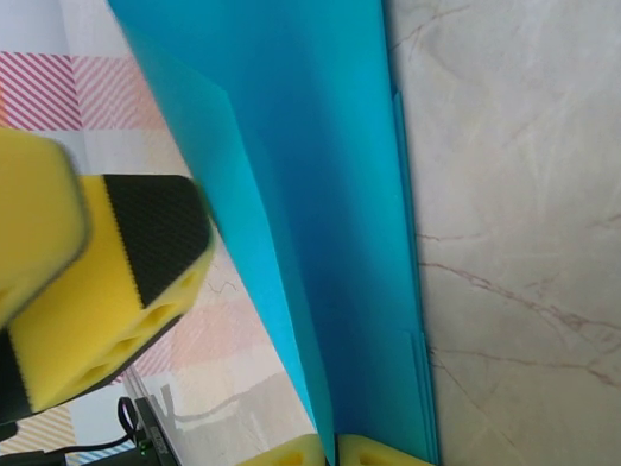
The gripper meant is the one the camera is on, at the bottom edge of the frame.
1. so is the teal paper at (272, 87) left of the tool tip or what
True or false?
True.
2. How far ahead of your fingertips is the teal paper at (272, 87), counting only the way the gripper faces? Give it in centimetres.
2.9 centimetres.
